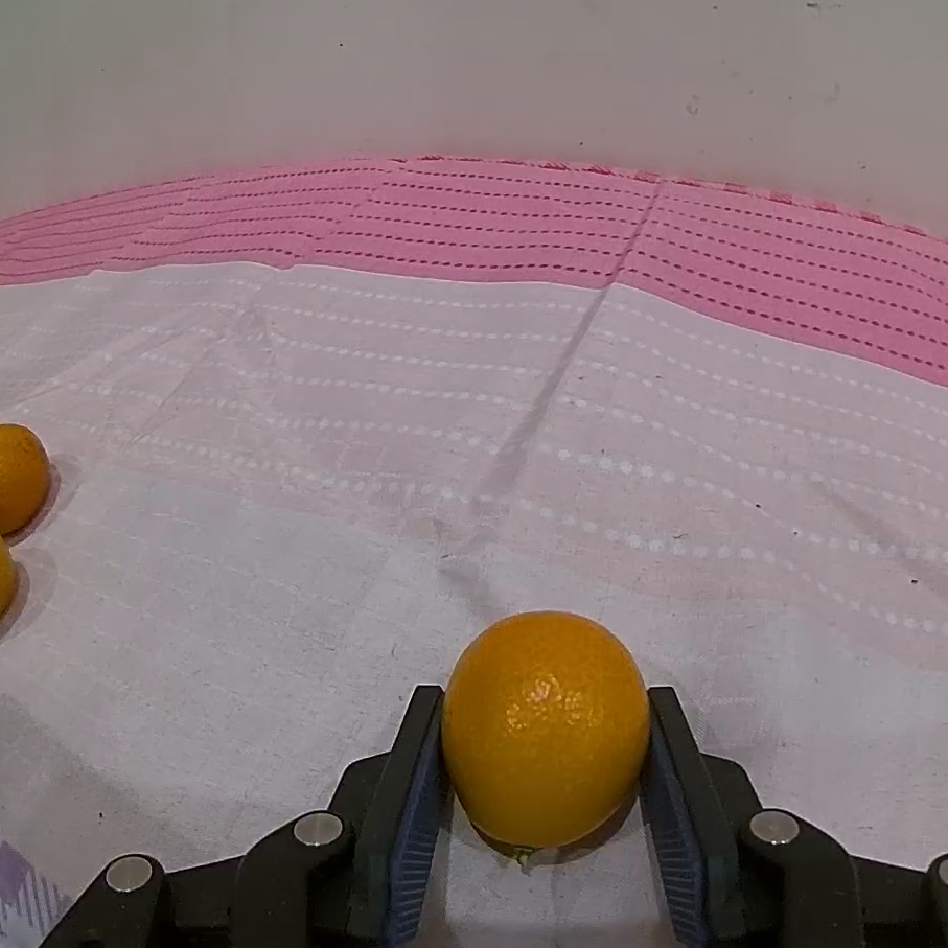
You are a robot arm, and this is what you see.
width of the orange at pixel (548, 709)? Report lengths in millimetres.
34
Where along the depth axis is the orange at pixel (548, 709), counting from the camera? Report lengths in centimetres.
9.6
